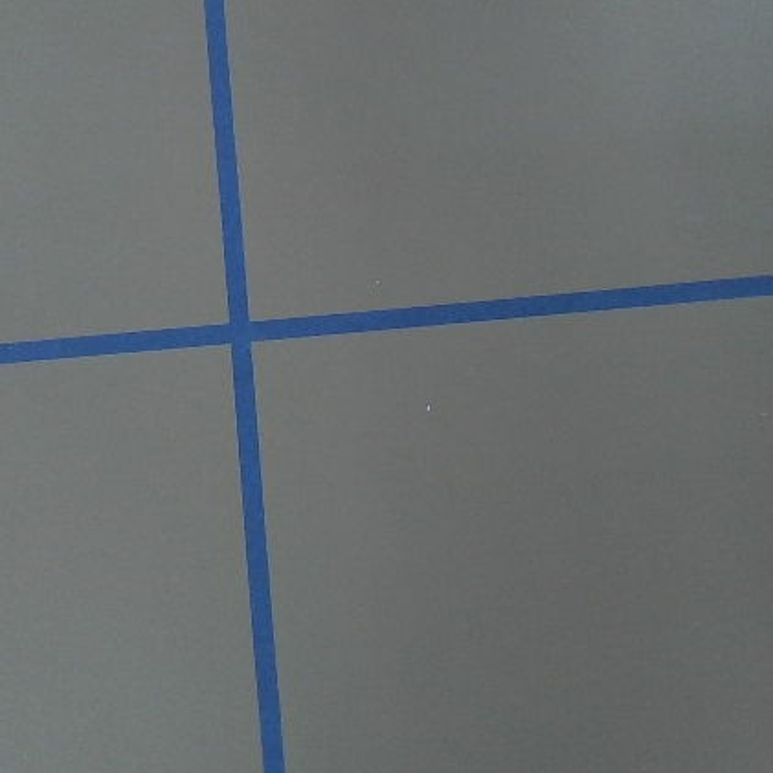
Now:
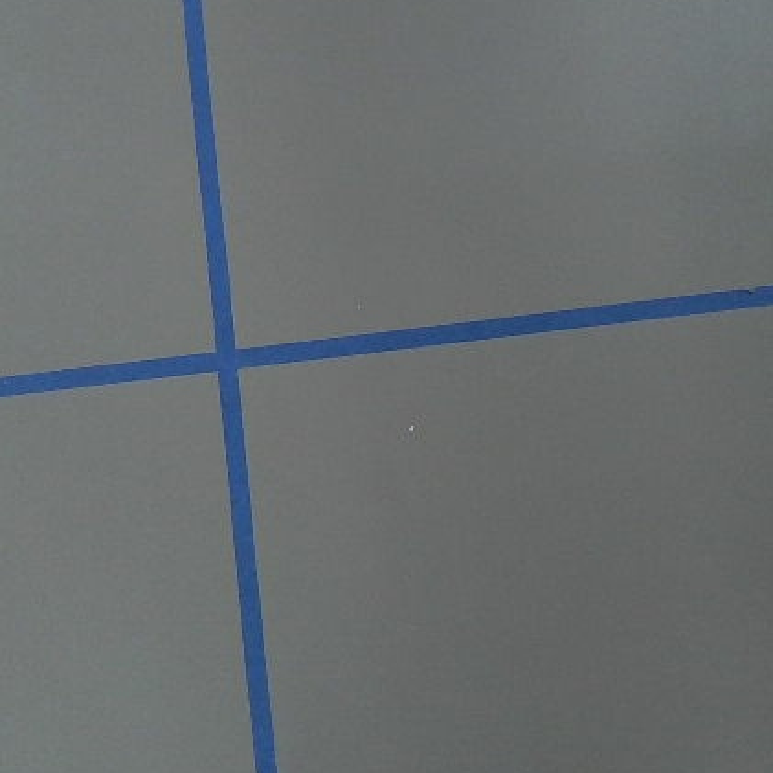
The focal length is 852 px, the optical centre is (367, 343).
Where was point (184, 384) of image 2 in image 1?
[195, 356]
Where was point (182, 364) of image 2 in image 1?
[194, 335]
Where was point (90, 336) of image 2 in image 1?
[99, 304]
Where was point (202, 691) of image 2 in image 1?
[208, 670]
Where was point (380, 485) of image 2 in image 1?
[395, 465]
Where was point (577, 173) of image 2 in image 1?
[606, 151]
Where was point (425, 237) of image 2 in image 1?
[447, 212]
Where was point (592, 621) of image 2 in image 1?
[606, 609]
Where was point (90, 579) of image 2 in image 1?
[95, 553]
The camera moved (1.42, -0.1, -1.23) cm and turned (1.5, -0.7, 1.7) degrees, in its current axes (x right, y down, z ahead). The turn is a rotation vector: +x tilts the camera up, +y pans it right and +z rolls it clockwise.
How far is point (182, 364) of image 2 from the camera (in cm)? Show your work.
In image 1: (194, 335)
Lens distortion: small
Corrected for the turn = (194, 335) rotated by (-1.5, 0.7, -1.7) degrees = (205, 362)
Shift in x = 205 - 182 = 23 px
Pixels from centre = 205 - 367 = -162 px
Depth = (focal length * move right - pixels from centre * move ahead) / shift = (852 * 1.42 - (-162) * (-1.23)) / 23 = (1209.84 - 199.26) / 23 = 1010.58 / 23 = 43.9 cm
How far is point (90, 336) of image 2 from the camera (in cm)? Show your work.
In image 1: (99, 304)
Lens distortion: small
Corrected for the turn = (99, 304) rotated by (-1.5, 0.7, -1.7) degrees = (110, 334)
Shift in x = 110 - 90 = 20 px
Pixels from centre = 110 - 367 = -257 px
Depth = (focal length * move right - pixels from centre * move ahead) / shift = (852 * 1.42 - (-257) * (-1.23)) / 20 = (1209.84 - 316.11) / 20 = 893.73 / 20 = 44.7 cm
